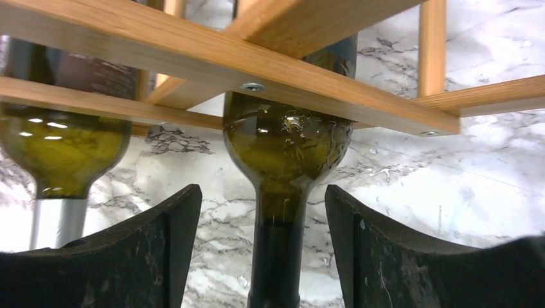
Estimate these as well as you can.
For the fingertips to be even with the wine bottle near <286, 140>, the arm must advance 0.014 metres.
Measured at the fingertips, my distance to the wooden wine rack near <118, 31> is 0.105 metres.
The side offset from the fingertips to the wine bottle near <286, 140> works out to 0.012 metres right.
